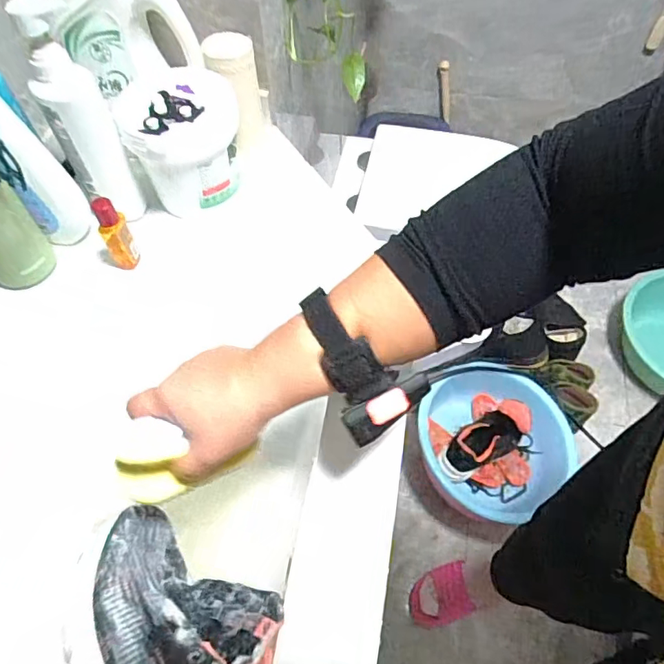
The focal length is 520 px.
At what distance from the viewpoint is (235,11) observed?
24.35 inches

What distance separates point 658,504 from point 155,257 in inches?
22.24

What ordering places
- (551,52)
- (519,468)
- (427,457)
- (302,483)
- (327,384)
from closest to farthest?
(327,384) → (302,483) → (427,457) → (519,468) → (551,52)

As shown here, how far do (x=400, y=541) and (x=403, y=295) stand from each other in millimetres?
990

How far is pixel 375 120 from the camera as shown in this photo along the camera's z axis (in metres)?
1.578

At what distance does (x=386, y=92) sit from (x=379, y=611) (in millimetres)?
1444

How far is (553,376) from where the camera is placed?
127.8 centimetres

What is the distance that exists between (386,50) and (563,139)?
1257 millimetres

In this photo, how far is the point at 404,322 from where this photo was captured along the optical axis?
34.0 cm

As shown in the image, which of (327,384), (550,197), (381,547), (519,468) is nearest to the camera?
(550,197)

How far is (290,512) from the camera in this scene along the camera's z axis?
22.59 inches

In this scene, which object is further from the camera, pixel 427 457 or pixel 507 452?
pixel 507 452

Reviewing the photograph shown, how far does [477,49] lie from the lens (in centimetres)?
140.0

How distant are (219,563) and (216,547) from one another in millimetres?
16

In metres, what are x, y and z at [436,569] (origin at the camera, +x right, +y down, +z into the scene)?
(0.231, 0.525, 1.147)

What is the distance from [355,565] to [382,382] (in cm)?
16.6

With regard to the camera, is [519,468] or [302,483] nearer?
[302,483]

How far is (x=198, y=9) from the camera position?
620 mm

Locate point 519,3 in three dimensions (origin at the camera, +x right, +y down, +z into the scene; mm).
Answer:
(467, -820, 1296)

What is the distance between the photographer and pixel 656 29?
1277mm

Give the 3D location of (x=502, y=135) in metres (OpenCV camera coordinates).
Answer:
(0.513, -0.592, 1.561)

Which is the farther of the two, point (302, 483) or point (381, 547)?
point (302, 483)

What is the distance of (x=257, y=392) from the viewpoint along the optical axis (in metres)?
0.361
